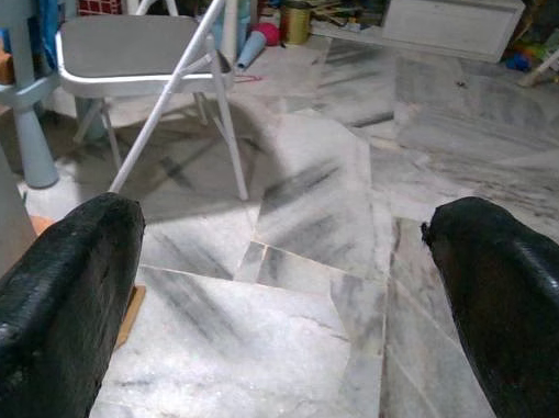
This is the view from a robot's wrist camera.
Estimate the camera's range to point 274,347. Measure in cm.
95.9 cm.
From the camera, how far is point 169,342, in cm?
93.6 cm.
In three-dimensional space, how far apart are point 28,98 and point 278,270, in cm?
76.0 cm.
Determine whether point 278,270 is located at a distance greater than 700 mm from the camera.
Yes.
